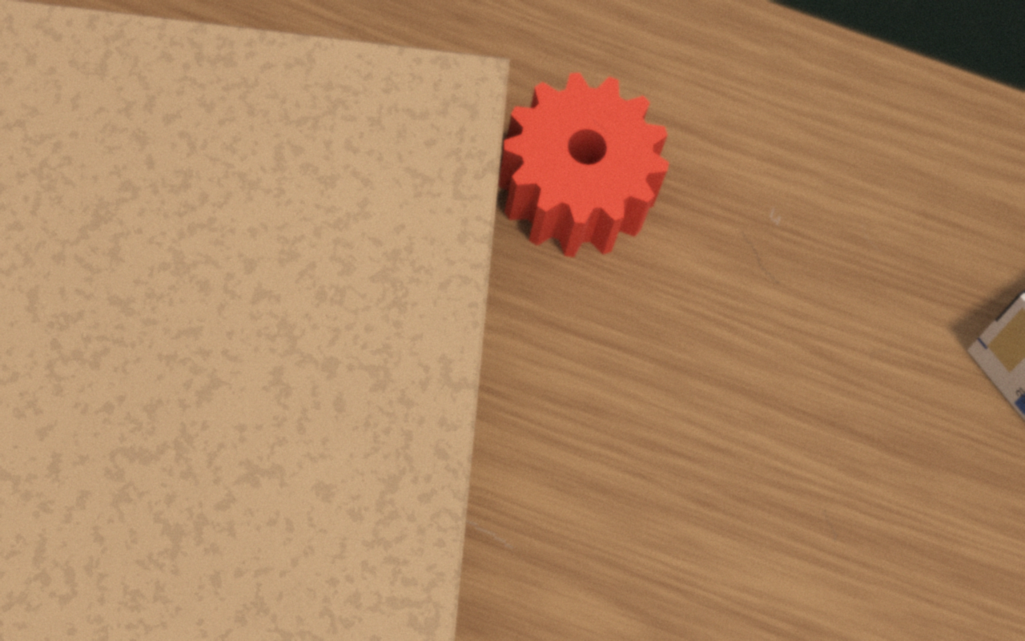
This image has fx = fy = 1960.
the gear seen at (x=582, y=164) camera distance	0.407 m
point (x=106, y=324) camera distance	0.379 m
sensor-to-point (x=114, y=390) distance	0.375 m
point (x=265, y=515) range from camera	0.369 m
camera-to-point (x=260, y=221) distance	0.390 m
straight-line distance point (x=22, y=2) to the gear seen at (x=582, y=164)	0.120 m
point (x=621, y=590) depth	0.395 m
